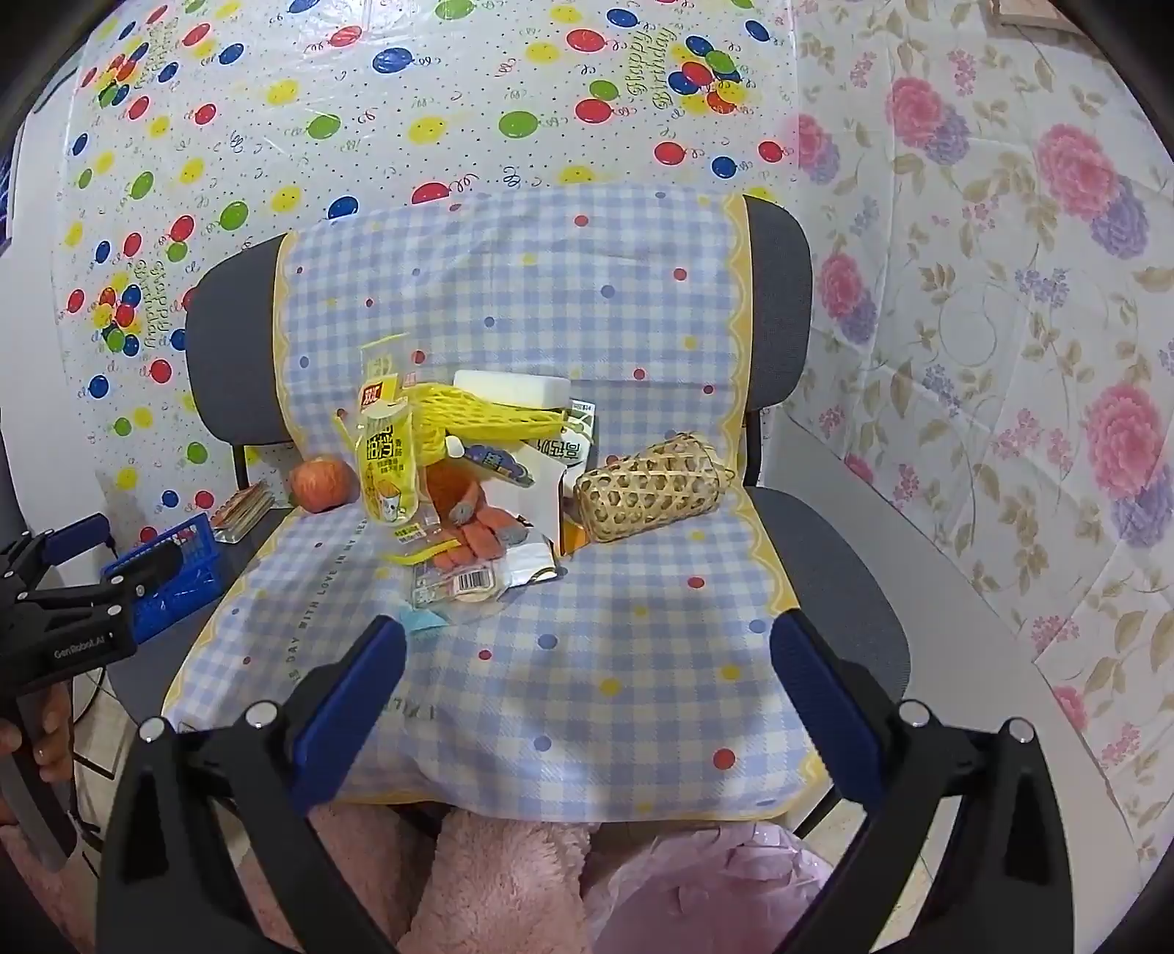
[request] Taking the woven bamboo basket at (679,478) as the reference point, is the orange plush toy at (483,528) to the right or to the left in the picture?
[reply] left
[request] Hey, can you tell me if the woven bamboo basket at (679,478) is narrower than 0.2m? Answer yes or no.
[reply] yes
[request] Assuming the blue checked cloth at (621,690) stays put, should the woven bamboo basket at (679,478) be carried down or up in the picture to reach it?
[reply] down
